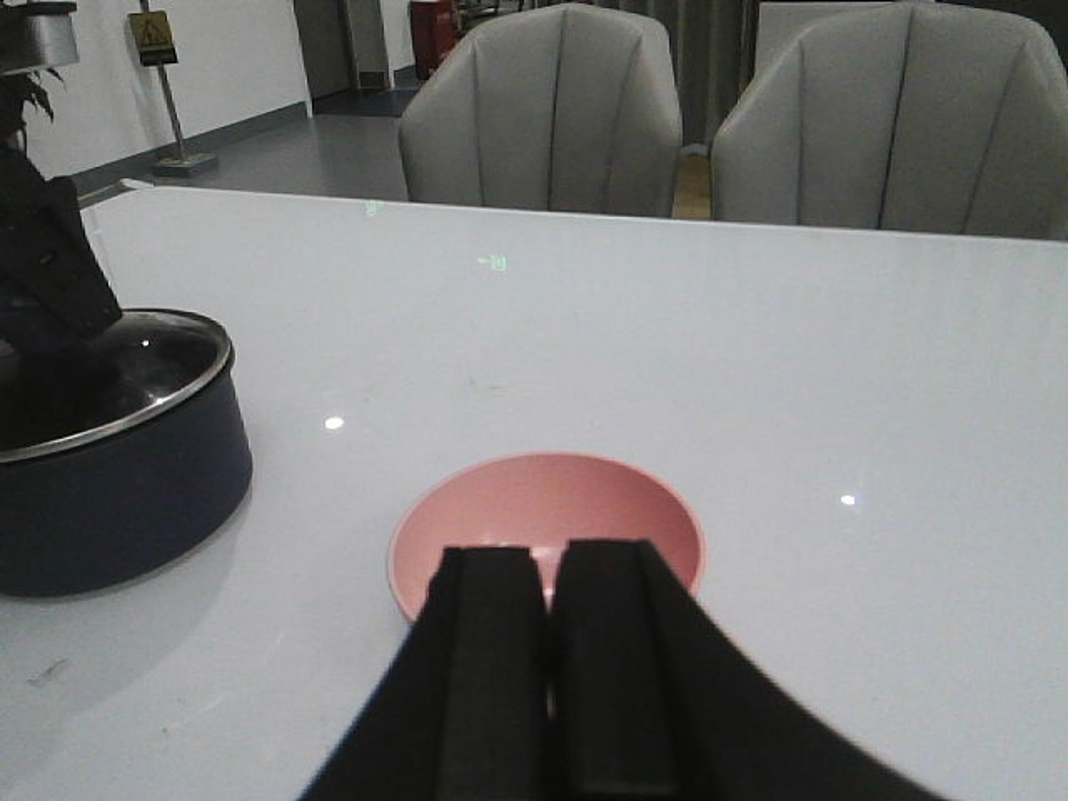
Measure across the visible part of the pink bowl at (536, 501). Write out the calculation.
Physical size ~ 13.3 cm
Opposite edges: (391, 543), (693, 514)
Size in the image = sqrt((693 - 391)**2 + (543 - 514)**2) = 303 px
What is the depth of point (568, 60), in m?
1.350
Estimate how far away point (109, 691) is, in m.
0.362
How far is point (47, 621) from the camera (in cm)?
40.3
